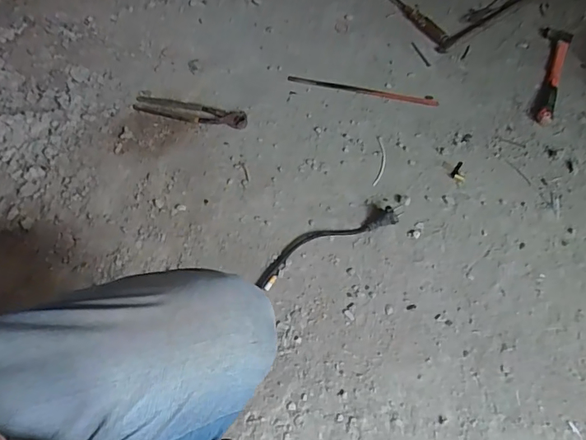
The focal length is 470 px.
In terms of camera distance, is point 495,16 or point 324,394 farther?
point 495,16

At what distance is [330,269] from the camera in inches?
30.74

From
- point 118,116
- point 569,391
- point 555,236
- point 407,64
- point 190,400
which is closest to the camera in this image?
point 190,400

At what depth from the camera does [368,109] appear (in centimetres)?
94.5

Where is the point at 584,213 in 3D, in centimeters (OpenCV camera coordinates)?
(50.9, -1.1, 82.6)

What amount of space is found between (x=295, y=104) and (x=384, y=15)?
318 millimetres

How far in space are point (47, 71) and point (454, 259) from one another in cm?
85.3

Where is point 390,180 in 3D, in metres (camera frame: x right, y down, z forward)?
(0.176, -0.072, 0.855)

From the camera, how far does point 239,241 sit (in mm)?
814

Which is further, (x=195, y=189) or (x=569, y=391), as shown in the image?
(x=195, y=189)

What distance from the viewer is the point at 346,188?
843 millimetres

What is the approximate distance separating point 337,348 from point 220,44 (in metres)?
0.71

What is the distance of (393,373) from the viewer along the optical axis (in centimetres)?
70.1

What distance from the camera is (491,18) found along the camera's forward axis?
1053 millimetres

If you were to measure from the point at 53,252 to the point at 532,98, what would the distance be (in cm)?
93.7

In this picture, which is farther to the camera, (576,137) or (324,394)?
(576,137)

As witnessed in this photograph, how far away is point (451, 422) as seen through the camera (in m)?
0.67

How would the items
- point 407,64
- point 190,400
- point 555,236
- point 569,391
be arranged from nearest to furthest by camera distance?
point 190,400 < point 569,391 < point 555,236 < point 407,64

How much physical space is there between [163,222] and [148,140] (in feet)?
0.59

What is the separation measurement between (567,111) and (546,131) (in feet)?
0.22

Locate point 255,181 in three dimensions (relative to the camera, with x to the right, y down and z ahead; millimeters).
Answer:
(-67, -69, 847)

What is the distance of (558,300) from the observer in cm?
75.1

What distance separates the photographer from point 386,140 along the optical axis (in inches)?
35.47
